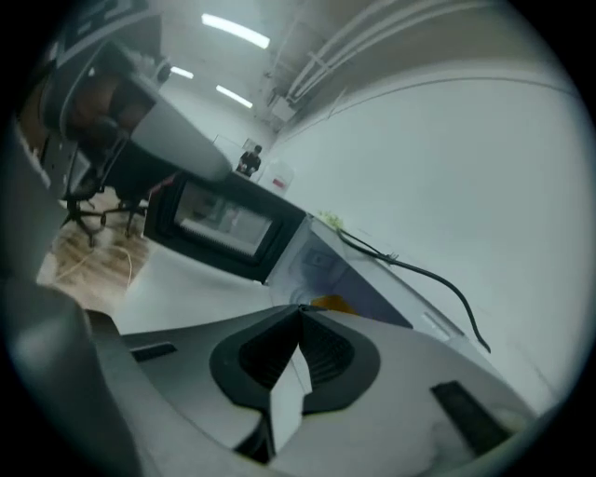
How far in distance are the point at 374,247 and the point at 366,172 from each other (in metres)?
0.426

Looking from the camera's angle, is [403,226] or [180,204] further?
[403,226]

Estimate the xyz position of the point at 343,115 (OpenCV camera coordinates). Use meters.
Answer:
(0.468, -1.258, 1.156)

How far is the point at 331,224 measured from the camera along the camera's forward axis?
614mm

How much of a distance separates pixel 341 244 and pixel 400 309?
5.54 inches

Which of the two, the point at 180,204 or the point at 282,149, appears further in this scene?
the point at 282,149

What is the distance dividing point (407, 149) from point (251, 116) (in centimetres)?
638.3

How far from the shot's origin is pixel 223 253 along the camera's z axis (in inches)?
13.57

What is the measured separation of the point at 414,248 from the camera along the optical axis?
1.245ft

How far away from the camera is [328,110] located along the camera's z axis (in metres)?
1.552

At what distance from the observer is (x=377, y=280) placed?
0.568 feet

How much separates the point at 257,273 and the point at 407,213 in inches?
21.72

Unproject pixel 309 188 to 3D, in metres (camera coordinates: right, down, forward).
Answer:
(0.094, -0.390, 1.125)

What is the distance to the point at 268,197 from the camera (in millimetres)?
311

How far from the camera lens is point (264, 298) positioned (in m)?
0.355

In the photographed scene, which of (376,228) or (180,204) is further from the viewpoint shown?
(376,228)

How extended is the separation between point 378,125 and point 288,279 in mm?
1058

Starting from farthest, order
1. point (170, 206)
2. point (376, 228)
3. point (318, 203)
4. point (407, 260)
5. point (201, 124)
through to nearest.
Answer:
1. point (201, 124)
2. point (318, 203)
3. point (376, 228)
4. point (407, 260)
5. point (170, 206)

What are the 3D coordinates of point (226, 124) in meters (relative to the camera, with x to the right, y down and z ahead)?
(-2.820, -4.398, 4.311)

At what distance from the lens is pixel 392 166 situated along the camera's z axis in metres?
0.546

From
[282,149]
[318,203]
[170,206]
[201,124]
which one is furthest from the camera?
[201,124]

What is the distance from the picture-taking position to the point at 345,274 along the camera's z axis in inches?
20.37
